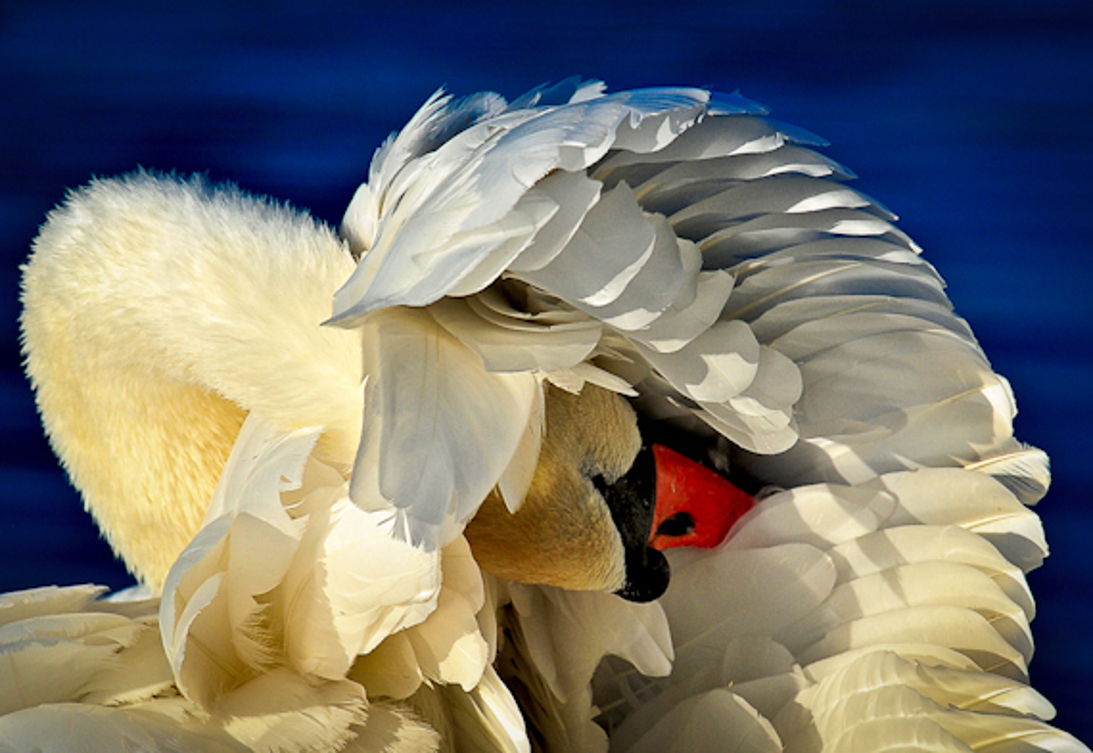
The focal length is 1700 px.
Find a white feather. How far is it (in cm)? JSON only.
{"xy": [434, 426], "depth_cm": 61.8}
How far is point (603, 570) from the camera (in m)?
0.784
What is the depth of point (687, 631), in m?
0.866
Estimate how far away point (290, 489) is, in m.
0.684
